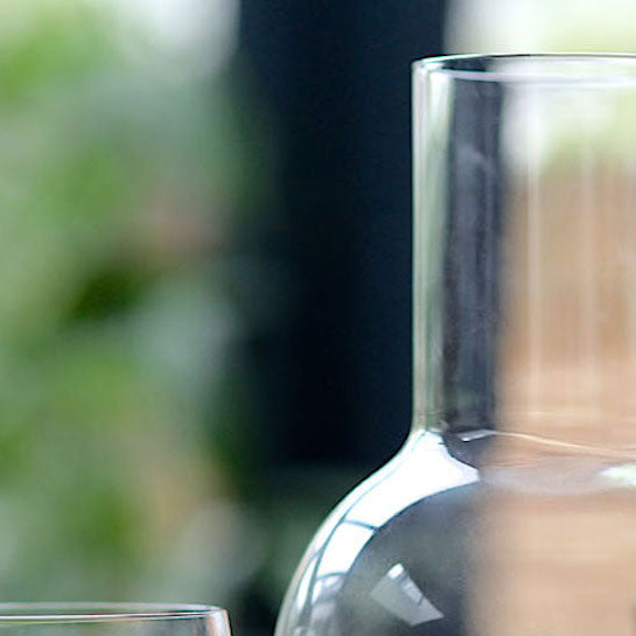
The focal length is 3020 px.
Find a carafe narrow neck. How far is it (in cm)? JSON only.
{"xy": [561, 247], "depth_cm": 61.1}
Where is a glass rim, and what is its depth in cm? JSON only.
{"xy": [40, 612], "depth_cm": 61.5}
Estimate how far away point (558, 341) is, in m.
0.61
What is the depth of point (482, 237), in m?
0.61
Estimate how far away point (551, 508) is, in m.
0.60
